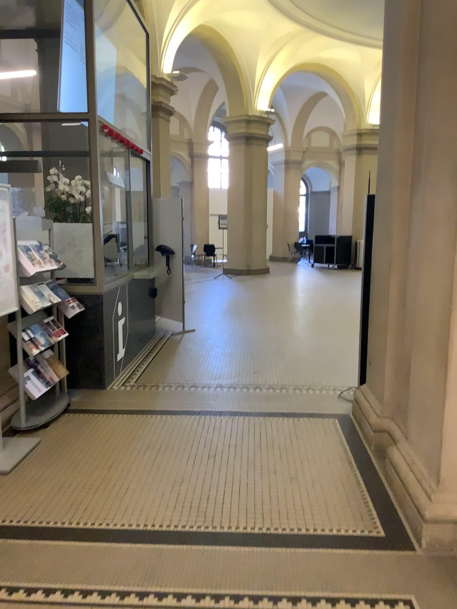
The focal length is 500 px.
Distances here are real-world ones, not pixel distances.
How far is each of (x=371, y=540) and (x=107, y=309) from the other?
3.10 metres

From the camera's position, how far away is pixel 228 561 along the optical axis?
2330mm

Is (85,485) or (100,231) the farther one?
(100,231)

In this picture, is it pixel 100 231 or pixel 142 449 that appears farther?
pixel 100 231

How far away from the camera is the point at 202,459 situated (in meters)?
3.38

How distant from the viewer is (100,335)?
186 inches

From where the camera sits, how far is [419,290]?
8.88 feet

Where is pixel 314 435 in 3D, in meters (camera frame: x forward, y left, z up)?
(3.75, -0.65, -1.03)

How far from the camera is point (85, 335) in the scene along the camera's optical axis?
4707 mm

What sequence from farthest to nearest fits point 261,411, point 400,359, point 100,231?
point 100,231 → point 261,411 → point 400,359

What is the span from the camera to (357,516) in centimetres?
270

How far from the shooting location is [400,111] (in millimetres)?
3170

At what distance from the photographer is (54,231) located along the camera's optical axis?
15.3ft

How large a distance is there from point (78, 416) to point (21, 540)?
1636 mm

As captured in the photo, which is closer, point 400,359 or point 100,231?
point 400,359

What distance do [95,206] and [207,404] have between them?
2.05m

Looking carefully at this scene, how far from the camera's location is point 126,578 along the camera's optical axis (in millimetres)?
2230

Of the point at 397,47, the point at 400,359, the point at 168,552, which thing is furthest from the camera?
the point at 397,47

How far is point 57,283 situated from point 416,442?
3.28 m

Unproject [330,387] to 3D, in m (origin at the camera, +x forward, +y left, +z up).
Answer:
(4.72, -0.97, -0.85)

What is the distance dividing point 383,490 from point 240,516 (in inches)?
34.7

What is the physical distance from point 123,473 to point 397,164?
2598 mm

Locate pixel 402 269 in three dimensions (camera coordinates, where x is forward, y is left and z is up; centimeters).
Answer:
(297, -103, 17)
